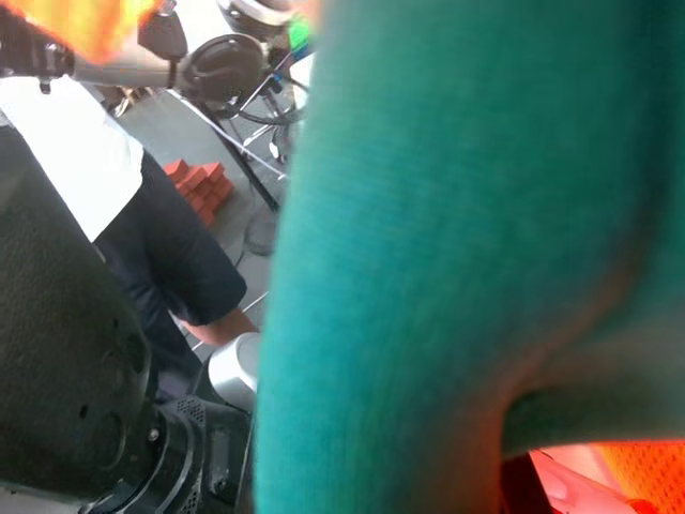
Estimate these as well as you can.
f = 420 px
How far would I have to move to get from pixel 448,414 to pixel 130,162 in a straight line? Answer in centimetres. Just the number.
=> 77.6
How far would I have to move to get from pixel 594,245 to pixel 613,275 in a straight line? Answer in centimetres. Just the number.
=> 0.7
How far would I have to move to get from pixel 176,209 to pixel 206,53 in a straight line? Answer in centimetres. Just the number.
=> 47.6
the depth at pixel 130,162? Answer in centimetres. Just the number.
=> 72.0
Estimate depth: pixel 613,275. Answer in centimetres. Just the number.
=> 6.4
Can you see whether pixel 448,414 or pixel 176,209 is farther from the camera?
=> pixel 176,209
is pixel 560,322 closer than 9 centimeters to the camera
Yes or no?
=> yes
